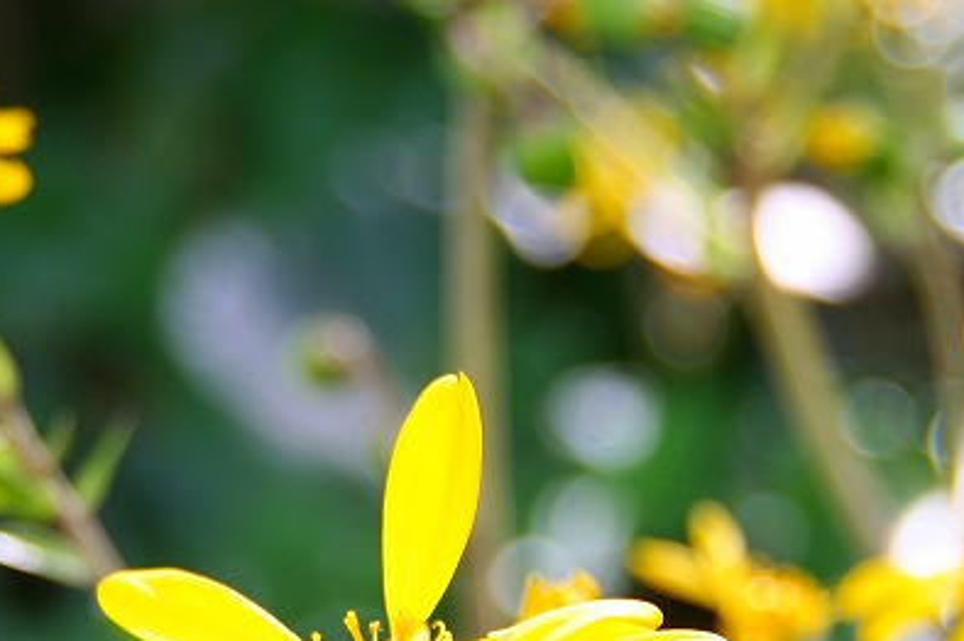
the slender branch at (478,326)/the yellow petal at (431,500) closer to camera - The yellow petal
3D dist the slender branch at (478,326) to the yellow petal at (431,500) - 5.1 in
